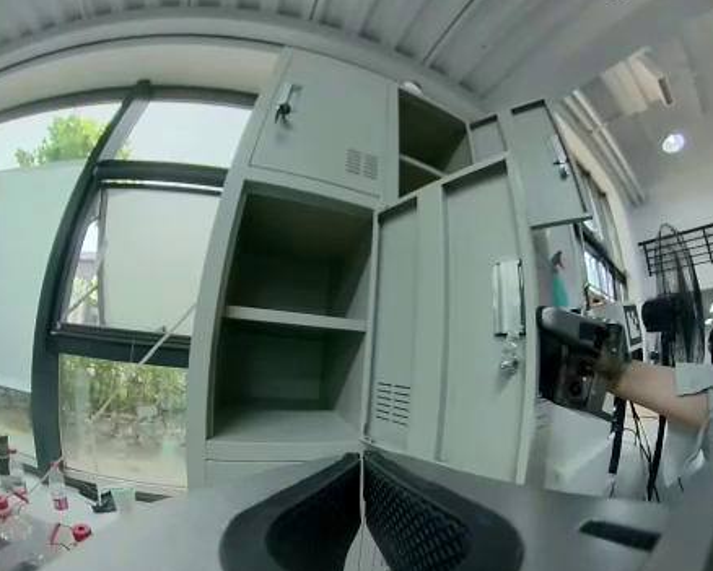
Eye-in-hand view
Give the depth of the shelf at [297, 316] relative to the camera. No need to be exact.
42 cm
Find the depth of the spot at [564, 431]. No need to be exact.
52 cm
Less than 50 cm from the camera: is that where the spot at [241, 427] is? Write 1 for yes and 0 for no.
1
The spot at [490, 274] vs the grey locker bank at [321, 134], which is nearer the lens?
The spot at [490, 274]
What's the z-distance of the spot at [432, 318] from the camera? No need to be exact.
33 cm
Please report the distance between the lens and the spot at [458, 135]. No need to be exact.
74 cm
